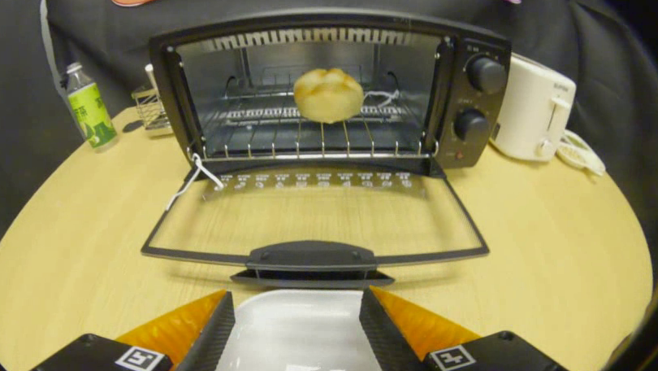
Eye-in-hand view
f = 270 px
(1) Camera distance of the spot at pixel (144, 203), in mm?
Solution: Roughly 252 millimeters
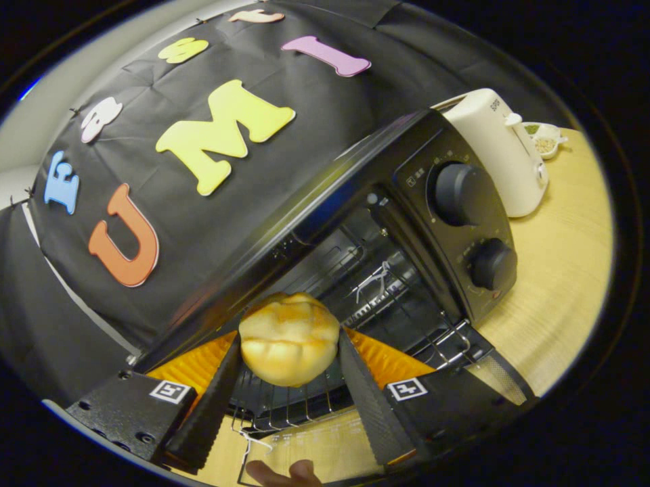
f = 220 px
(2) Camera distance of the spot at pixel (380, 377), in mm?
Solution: Roughly 83 millimeters
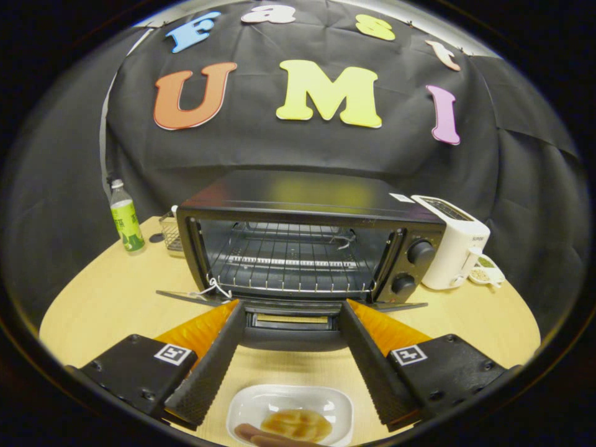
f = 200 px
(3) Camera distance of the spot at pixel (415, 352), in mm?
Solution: Roughly 59 millimeters
